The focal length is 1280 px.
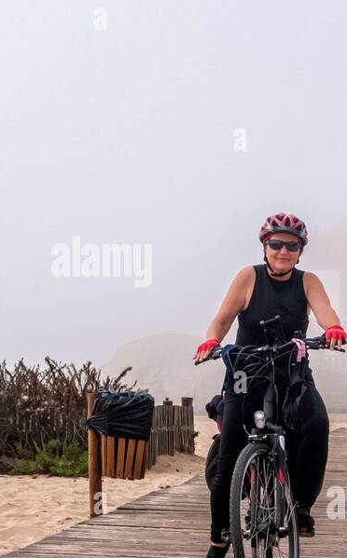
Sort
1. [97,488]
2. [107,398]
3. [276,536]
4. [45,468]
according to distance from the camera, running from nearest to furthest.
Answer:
1. [276,536]
2. [97,488]
3. [107,398]
4. [45,468]

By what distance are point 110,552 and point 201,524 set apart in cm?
177

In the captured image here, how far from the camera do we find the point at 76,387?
20163 mm

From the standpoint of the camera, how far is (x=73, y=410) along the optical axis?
2008 cm

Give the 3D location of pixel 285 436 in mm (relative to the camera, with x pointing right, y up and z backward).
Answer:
(612, -860, -6986)

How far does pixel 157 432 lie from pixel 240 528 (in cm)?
1369

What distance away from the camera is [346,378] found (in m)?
71.2

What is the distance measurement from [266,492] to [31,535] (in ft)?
21.4

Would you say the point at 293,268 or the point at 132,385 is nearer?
the point at 293,268

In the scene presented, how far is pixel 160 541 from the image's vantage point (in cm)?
980

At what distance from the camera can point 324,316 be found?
22.5 feet

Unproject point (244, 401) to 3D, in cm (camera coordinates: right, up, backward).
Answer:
(38, -65, -680)

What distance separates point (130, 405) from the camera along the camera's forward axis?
14764 millimetres

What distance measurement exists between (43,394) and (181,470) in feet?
8.14

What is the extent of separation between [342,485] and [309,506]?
25.2 ft

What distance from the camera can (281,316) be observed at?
6798 mm

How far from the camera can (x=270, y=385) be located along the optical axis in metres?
6.68

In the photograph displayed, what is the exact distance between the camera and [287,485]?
22.1ft

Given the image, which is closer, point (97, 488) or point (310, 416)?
point (310, 416)

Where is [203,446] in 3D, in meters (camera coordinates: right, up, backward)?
(0.65, -3.59, -27.28)

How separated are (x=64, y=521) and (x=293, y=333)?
24.5 ft

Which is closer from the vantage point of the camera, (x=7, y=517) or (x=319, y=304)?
(x=319, y=304)

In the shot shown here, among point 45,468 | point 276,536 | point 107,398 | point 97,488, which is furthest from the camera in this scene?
point 45,468
